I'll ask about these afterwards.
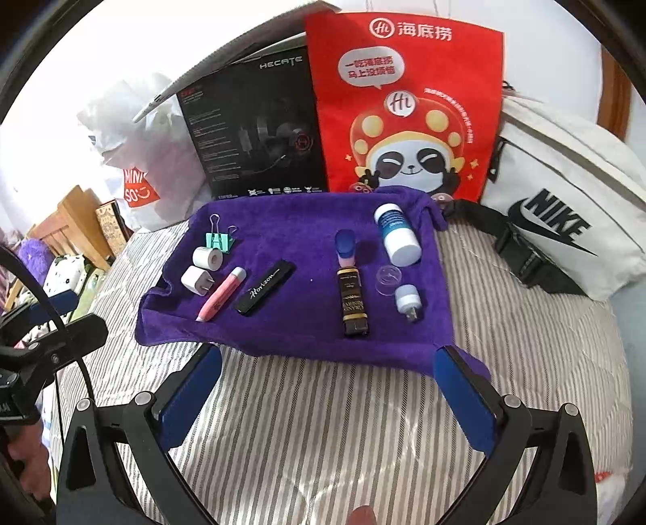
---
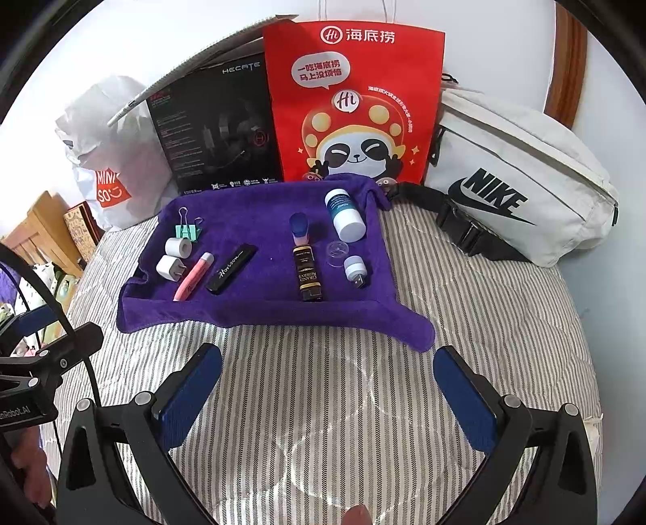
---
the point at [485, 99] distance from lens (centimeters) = 22.2
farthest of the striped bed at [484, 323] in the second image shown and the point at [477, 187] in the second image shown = point at [477, 187] in the second image shown
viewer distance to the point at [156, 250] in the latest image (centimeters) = 30.4
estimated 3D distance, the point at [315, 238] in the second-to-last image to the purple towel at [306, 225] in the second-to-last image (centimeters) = 2.8
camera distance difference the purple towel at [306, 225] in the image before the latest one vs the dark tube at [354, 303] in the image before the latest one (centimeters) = 9.5
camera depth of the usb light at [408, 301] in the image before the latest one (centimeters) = 22.1
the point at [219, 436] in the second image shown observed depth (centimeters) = 18.8
